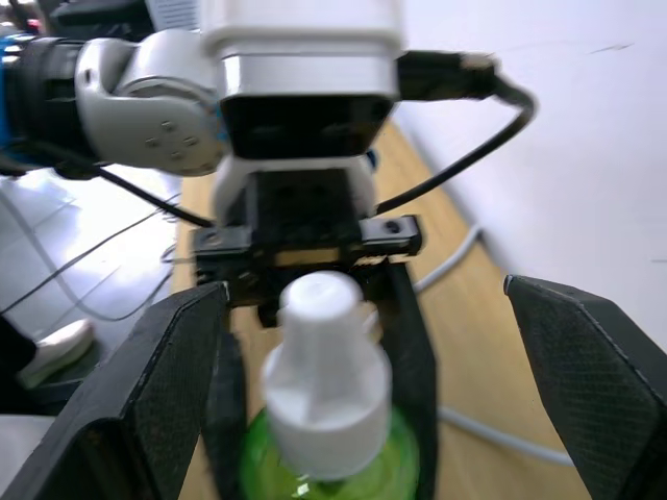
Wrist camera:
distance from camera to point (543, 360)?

Approximately 0.086 m

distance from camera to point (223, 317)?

Approximately 0.103 m

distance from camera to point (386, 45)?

Approximately 0.095 m

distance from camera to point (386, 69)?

Approximately 0.096 m

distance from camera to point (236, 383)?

Approximately 0.113 m

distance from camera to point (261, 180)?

Approximately 0.138 m

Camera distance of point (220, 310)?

Approximately 0.096 m

